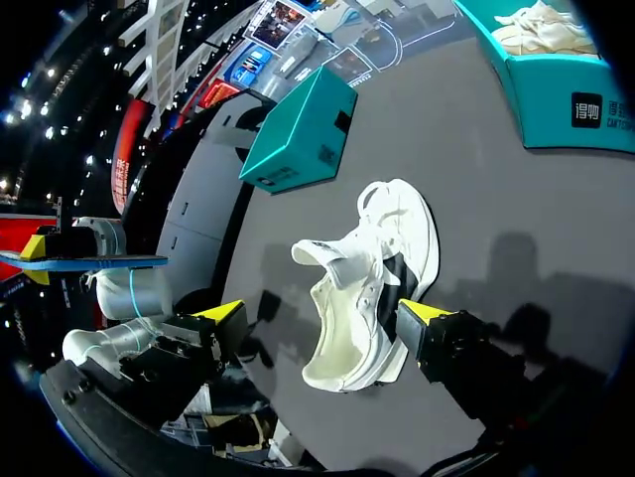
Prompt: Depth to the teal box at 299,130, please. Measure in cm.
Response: 41.4 cm

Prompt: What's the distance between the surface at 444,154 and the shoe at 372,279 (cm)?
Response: 23.1 cm

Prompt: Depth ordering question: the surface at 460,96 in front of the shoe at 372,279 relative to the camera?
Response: Nope

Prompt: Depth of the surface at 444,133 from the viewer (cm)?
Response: 28.3 cm

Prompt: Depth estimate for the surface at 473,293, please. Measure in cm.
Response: 19.1 cm

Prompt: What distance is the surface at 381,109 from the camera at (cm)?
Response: 42.5 cm

